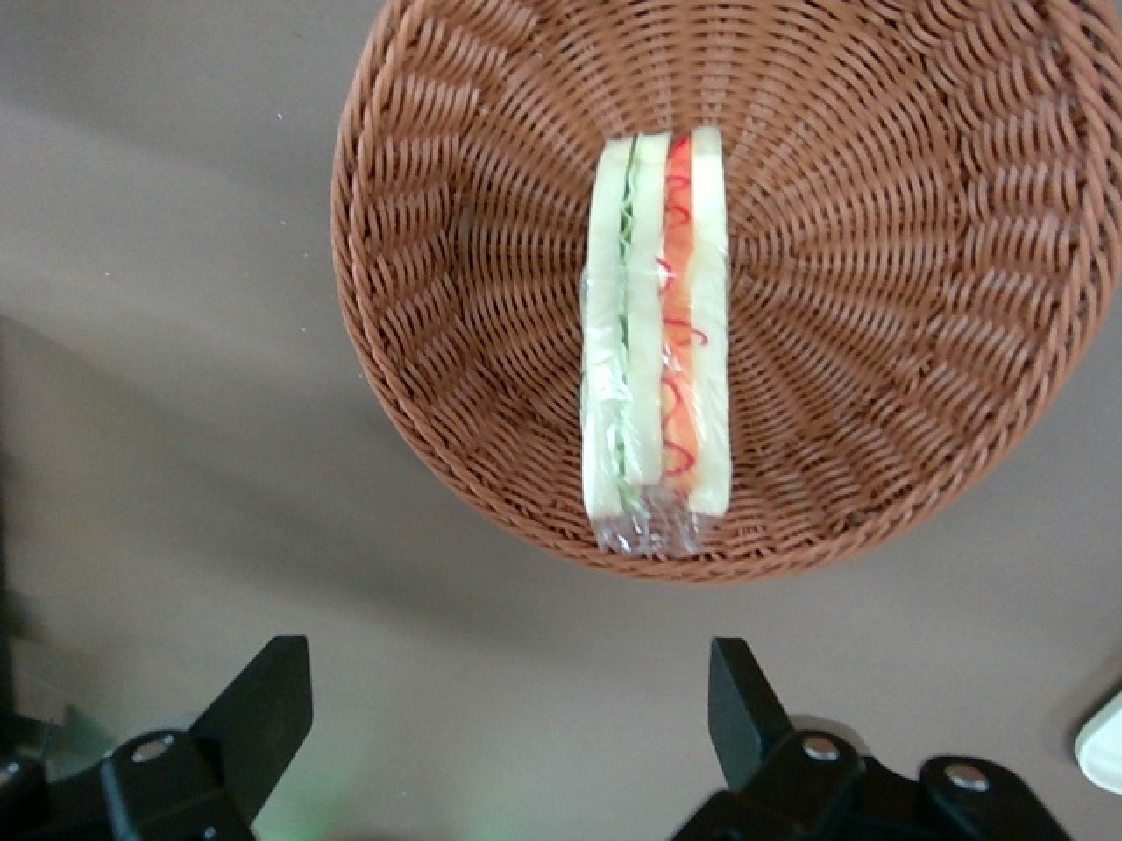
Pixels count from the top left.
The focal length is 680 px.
(1) What's the sandwich's width?
Solution: roughly 2.0 inches
(2) Is the sandwich farther from the camera than the basket, or is it the other way around?
Solution: The basket, it's more distant.
(3) Actual length of the sandwich, please.
Solution: About 6.2 inches, I think.
